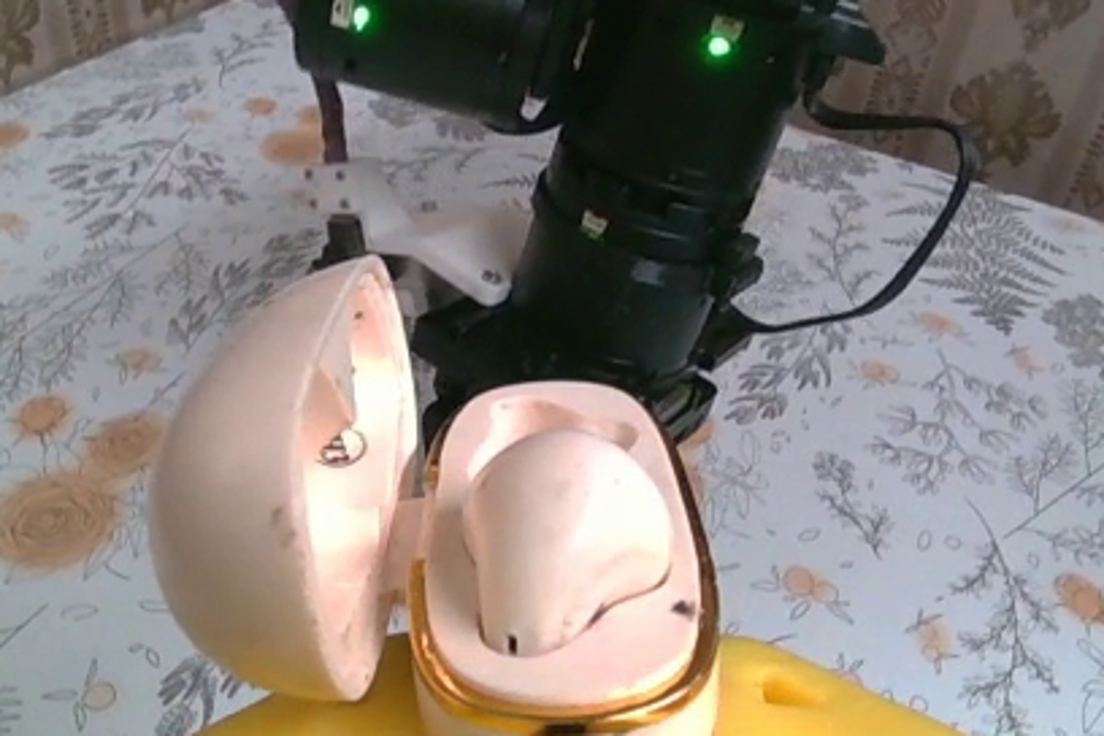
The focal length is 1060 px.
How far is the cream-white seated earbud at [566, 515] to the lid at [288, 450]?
1.8 centimeters
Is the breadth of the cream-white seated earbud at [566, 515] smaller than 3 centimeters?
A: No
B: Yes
B
